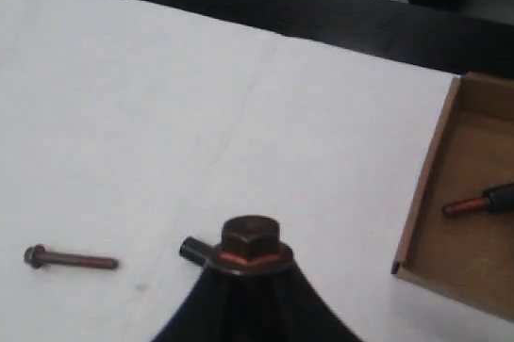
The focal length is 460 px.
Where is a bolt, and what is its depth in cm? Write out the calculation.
Location: (252, 236)
Edges: (222, 239), (279, 239)
Apparent span = 279 - 222 = 57 px
True span ~ 1.4 cm
Distance from the camera = focal length * true span / apparent span = 460 * 1.4 / 57 = 11.3 cm
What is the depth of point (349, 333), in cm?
8.2
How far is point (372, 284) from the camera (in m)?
0.329
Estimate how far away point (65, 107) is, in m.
0.453
